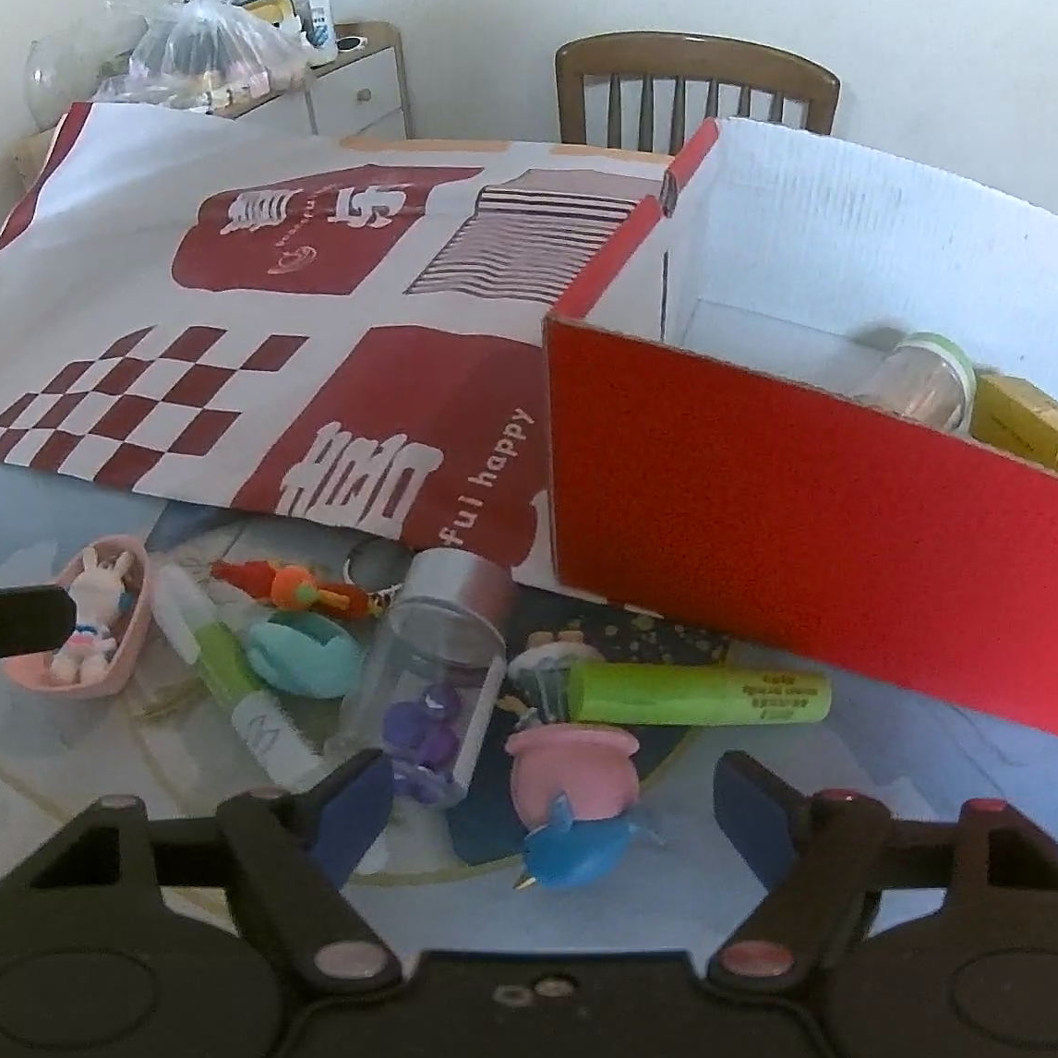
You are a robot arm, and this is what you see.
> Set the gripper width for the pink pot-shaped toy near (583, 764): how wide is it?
1.3 in.
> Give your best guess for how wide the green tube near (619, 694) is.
0.7 in.
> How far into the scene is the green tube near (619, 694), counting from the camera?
7.2 in.
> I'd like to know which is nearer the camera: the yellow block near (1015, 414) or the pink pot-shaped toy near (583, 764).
The pink pot-shaped toy.
